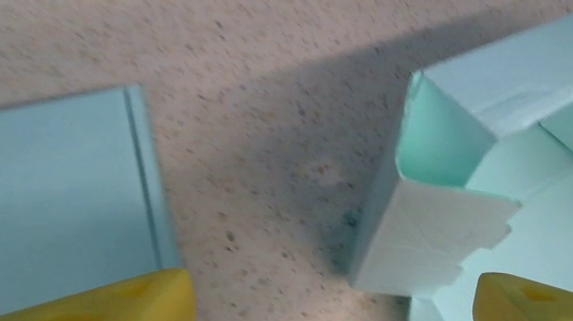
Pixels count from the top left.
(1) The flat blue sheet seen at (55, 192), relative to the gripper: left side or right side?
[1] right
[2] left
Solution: [2] left
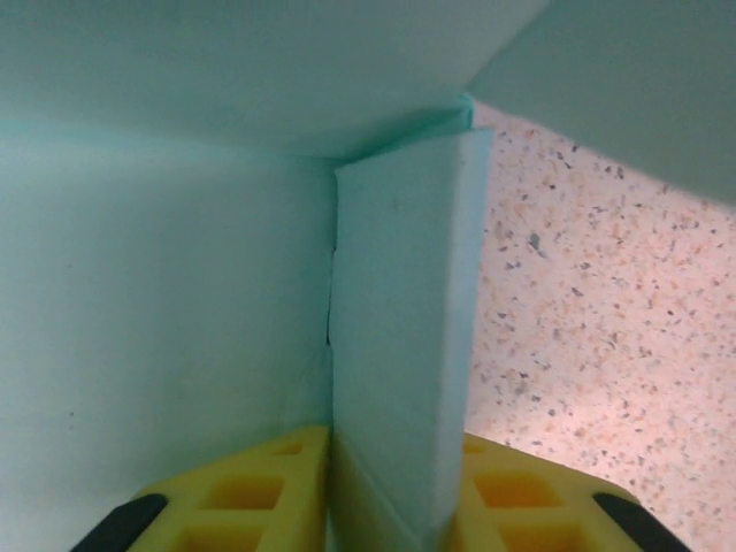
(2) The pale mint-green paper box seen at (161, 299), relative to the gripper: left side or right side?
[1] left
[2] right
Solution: [1] left
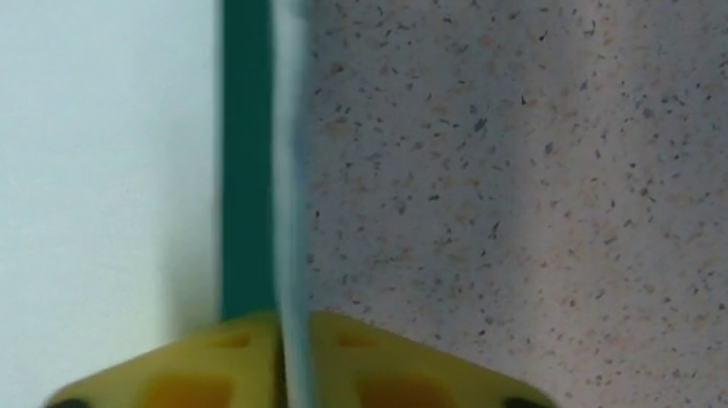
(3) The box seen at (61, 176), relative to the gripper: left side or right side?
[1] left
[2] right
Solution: [1] left
